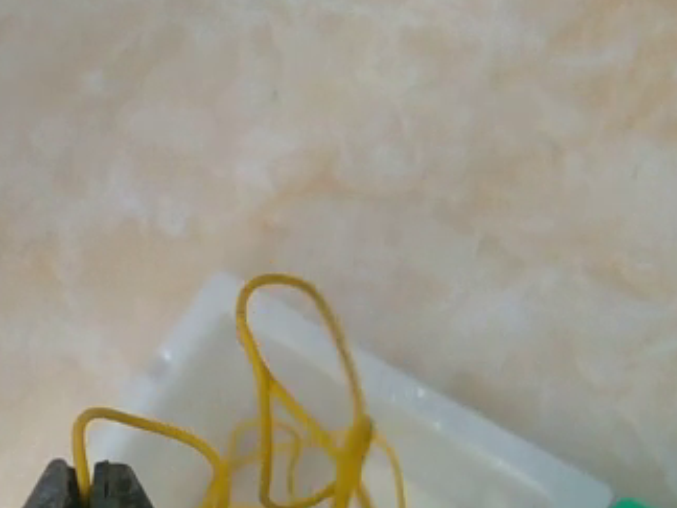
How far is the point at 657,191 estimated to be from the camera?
34.8 cm

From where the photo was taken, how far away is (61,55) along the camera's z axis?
1.358 feet

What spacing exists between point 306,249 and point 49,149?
129 millimetres

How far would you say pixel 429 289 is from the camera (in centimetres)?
34.1

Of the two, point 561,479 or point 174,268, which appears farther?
point 174,268

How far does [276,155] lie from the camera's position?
37.4cm

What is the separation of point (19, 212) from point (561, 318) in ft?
0.72

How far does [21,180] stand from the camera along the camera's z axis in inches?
15.18

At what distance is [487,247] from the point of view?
346mm

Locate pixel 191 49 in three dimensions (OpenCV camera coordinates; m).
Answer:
(-0.066, -0.090, 0.404)

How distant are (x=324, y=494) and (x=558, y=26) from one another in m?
0.20

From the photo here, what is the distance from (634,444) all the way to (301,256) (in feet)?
0.42

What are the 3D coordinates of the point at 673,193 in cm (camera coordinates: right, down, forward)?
(11.1, -1.9, 34.7)

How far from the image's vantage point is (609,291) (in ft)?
1.10

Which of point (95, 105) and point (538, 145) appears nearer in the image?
point (538, 145)

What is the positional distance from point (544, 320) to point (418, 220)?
0.190 feet

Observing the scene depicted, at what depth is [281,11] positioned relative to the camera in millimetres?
406

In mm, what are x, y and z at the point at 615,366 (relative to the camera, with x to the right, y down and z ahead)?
(88, 38, 322)

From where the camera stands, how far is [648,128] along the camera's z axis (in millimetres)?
359

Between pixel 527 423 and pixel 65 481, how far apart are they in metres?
0.22

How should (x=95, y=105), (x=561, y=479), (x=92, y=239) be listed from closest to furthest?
(x=561, y=479), (x=92, y=239), (x=95, y=105)

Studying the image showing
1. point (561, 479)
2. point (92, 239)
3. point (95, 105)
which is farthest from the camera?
point (95, 105)
